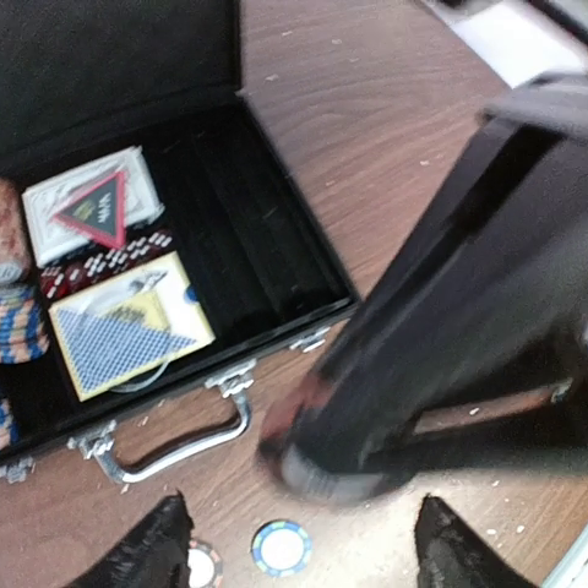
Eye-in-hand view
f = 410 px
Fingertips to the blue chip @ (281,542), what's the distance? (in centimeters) 18.3
